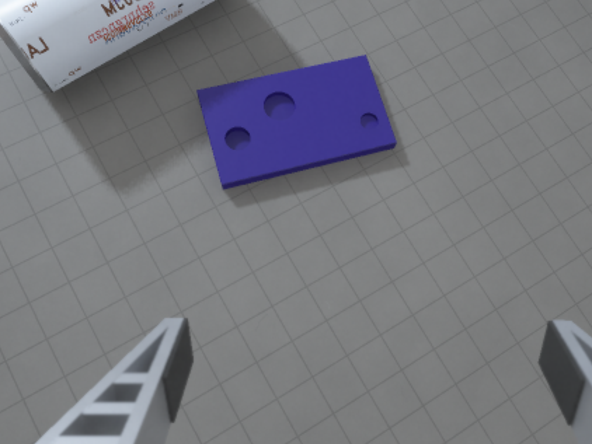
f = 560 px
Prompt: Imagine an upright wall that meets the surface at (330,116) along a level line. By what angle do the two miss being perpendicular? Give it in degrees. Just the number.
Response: 0

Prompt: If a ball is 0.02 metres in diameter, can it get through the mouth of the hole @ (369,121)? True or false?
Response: false

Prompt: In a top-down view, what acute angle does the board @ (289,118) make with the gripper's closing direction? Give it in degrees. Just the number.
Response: 17

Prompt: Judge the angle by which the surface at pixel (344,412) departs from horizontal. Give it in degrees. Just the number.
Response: 0

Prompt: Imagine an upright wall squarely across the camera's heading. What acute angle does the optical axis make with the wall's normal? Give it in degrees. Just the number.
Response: 74

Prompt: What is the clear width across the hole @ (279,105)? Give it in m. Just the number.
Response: 0.02

